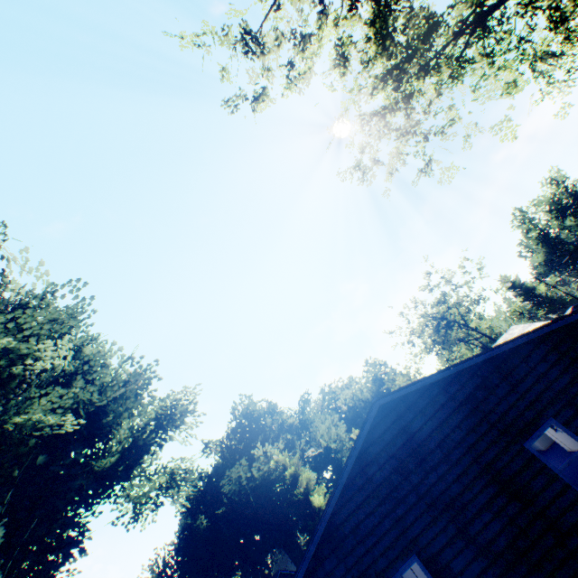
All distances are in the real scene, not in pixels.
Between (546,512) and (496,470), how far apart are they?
44.5 inches

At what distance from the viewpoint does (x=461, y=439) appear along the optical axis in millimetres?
8078

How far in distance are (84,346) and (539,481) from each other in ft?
102

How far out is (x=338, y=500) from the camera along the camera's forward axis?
28.4 feet

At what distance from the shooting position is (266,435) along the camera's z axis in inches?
1740

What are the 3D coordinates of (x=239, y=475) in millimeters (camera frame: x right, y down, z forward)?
(-6754, 25591, 39656)

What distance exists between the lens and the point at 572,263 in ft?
258

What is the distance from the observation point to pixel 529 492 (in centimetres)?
710

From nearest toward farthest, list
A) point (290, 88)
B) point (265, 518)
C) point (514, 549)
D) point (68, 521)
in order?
point (514, 549) < point (290, 88) < point (68, 521) < point (265, 518)

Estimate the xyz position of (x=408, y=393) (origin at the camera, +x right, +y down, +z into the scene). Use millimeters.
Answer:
(3778, 3294, 9125)

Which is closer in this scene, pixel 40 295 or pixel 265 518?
pixel 40 295

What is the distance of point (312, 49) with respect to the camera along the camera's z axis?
555 inches

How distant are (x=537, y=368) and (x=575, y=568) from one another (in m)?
4.33

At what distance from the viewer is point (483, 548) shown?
276 inches

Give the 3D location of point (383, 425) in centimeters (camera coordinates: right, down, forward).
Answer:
(294, 427, 902)

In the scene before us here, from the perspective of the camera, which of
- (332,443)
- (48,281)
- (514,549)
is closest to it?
(514,549)

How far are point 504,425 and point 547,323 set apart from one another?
3.03m

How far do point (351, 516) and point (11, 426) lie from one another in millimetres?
20747

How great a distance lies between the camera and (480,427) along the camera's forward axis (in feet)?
26.3

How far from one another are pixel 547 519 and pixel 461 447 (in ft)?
6.72

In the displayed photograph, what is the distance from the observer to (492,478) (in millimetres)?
7480

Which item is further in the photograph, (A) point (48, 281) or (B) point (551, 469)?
(A) point (48, 281)

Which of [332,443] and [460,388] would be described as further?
[332,443]
